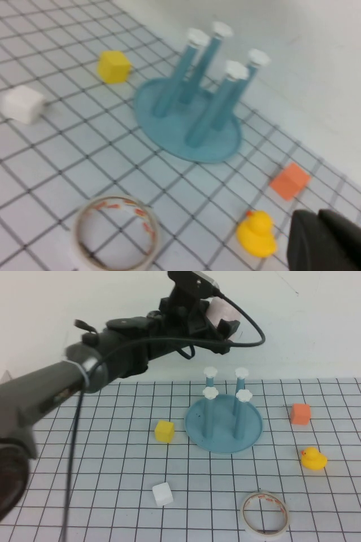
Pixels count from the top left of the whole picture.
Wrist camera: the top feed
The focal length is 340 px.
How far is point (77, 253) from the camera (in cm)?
31.1
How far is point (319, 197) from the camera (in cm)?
52.6
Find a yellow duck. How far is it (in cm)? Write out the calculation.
Location: (256, 232)
Edges: (251, 211), (258, 258)
Apparent span = √((258 - 251)² + (258 - 211)²) = 48 px
True span ≈ 5.4 cm
Distance from the camera = focal length × true span / apparent span = 340 × 5.4 / 48 = 38.3 cm
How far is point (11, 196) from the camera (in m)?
0.342
